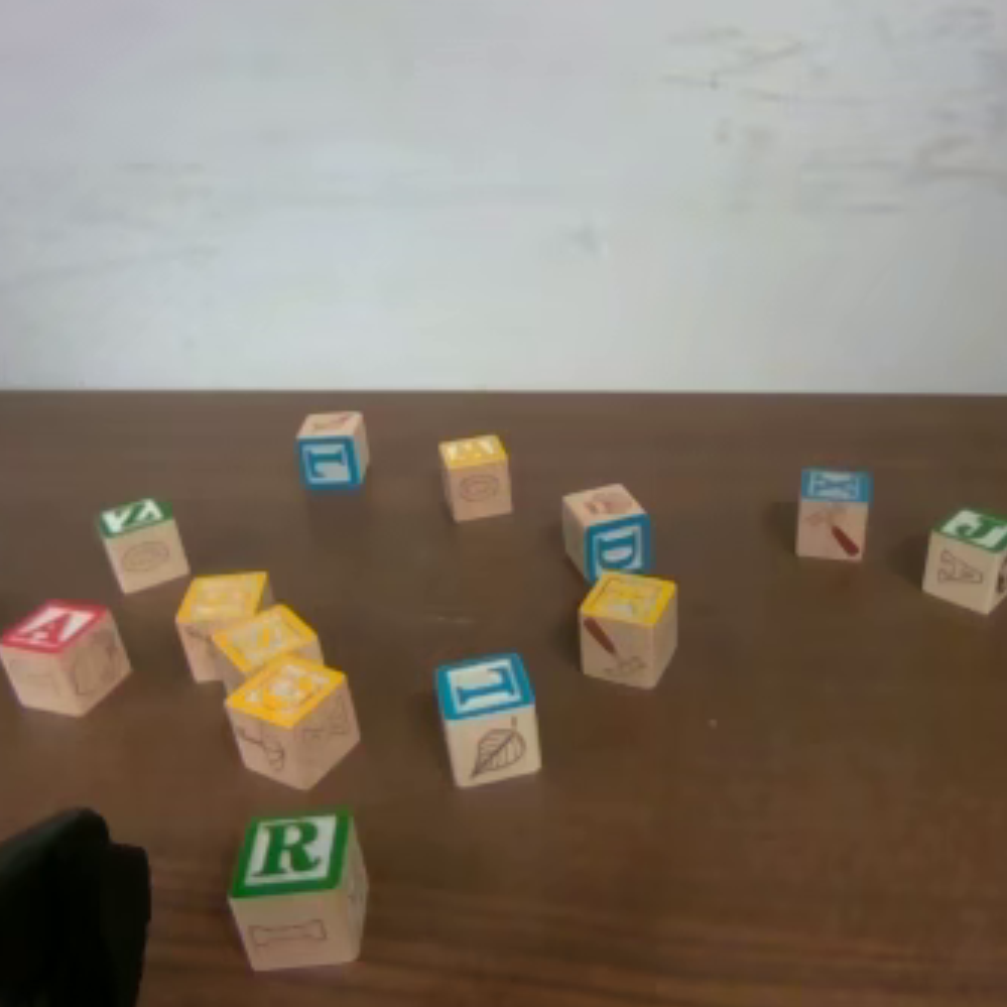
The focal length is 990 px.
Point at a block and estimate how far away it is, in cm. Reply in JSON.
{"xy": [300, 863], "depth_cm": 27.4}
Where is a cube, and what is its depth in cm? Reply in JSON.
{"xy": [482, 690], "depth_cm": 33.4}
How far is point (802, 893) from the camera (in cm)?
29.4
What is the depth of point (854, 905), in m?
0.290
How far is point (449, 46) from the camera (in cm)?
55.3
